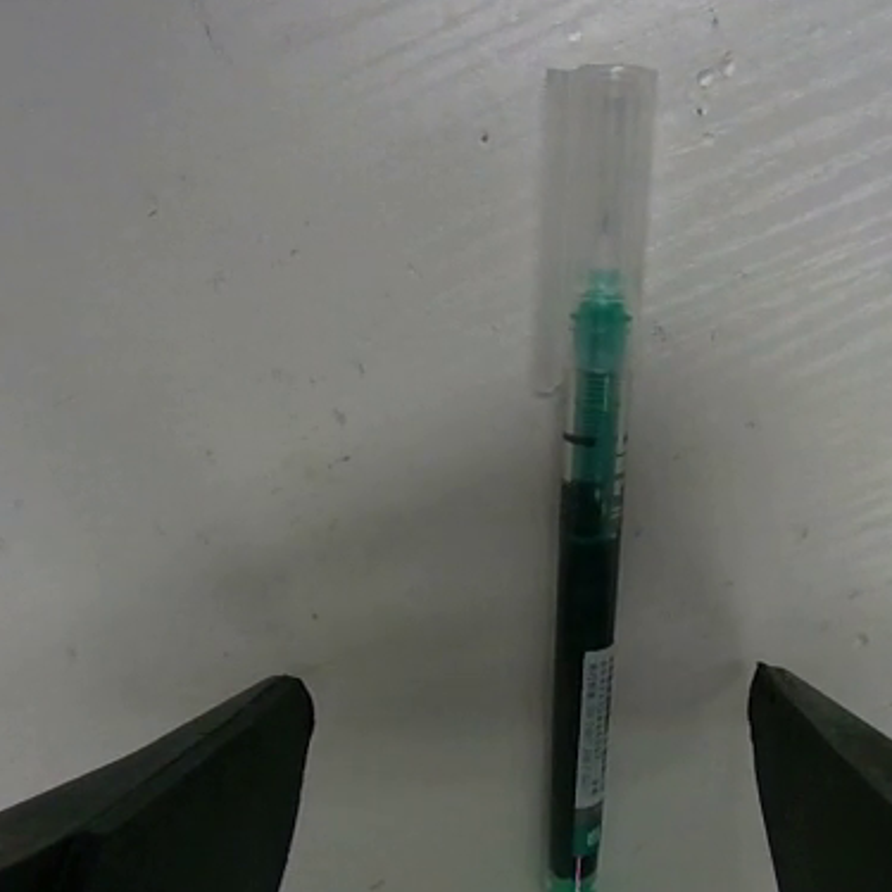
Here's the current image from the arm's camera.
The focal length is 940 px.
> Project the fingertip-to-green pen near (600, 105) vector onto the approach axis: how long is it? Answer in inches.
2.0 in
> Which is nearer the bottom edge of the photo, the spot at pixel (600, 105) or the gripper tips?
the gripper tips
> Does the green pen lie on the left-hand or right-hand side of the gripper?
right
